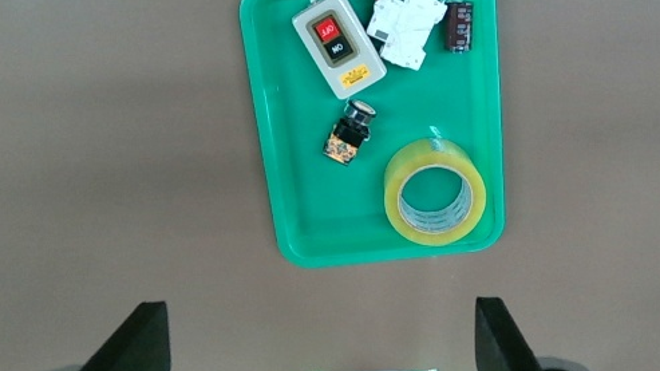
does the gripper need to shift left to line up with the tape at (x=441, y=227)
Return JSON. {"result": false}
how much further forward from the gripper tips to the tape at (x=441, y=227)
[millimeters] Return JSON. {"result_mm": 416}
